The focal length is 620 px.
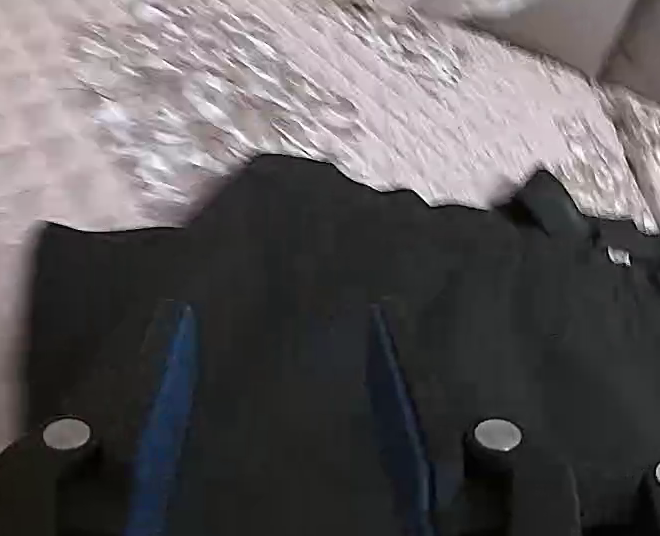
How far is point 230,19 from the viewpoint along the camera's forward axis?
17.16 inches

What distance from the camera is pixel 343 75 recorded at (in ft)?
1.430

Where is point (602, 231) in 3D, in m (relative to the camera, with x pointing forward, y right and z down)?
(0.400, 0.190, -0.019)

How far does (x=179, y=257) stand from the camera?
0.246 metres

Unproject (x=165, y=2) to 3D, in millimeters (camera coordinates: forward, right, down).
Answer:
(420, -124, -198)

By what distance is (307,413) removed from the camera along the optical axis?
229 mm

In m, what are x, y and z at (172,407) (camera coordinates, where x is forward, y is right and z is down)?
(0.095, -0.025, 0.023)

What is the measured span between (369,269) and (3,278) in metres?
0.162

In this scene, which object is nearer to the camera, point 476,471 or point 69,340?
point 476,471

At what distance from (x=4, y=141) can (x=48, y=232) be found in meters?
0.084

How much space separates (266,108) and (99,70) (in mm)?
108

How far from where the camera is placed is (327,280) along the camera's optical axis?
10.62 inches

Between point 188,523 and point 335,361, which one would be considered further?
point 335,361

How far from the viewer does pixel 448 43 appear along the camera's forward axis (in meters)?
0.536

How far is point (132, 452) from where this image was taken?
0.078 meters

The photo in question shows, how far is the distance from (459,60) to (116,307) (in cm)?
40.5

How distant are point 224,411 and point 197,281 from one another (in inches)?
2.16

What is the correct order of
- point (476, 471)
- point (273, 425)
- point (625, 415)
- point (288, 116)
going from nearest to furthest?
1. point (476, 471)
2. point (273, 425)
3. point (625, 415)
4. point (288, 116)

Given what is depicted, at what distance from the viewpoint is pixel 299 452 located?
22.0cm

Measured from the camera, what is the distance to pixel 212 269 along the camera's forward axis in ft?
0.820

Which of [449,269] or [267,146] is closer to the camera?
[449,269]

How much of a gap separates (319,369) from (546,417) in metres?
0.106

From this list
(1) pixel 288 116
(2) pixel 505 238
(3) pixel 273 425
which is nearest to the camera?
(3) pixel 273 425
